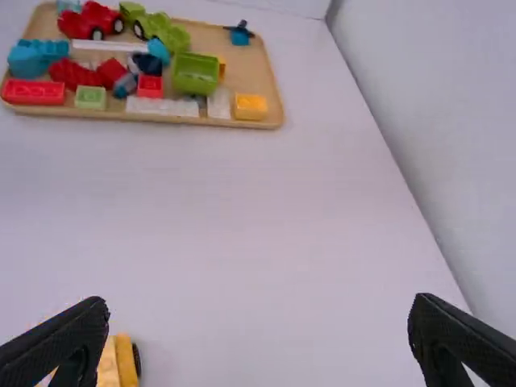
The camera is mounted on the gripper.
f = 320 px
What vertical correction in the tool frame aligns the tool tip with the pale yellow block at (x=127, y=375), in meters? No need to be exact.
Move 0.15 meters down.
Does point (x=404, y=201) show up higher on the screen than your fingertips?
Yes.
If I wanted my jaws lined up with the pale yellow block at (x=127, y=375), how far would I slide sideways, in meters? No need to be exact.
Just about 0.10 meters left.
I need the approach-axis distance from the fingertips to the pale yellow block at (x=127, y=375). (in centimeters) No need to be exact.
8 centimeters along the approach axis.
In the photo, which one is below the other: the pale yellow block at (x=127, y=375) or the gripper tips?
The pale yellow block at (x=127, y=375) appears below the gripper tips in the photo.
